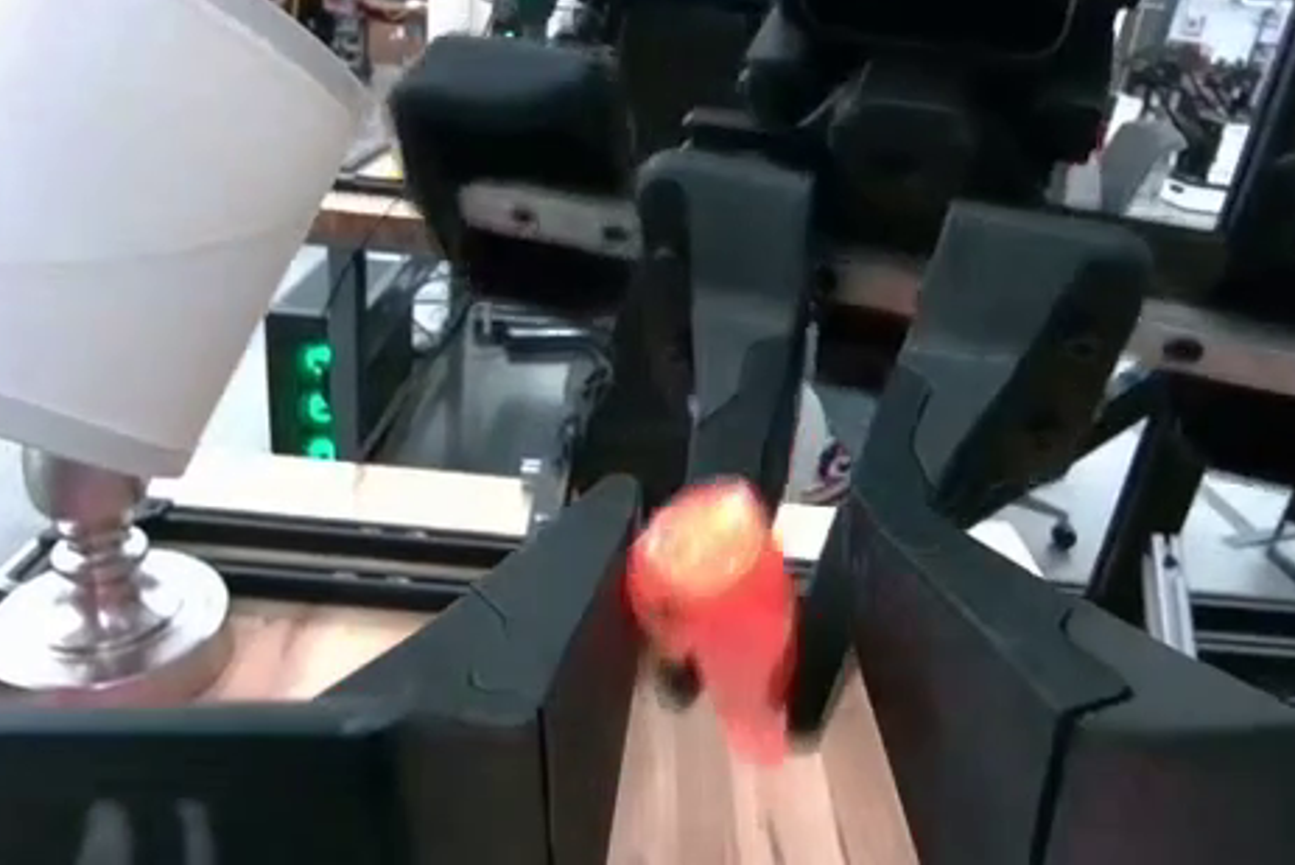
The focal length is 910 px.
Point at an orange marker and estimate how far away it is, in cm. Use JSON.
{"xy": [711, 589], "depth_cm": 8.1}
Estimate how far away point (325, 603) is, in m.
0.605
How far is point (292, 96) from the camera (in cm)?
40.1
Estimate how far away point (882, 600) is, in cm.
9.3
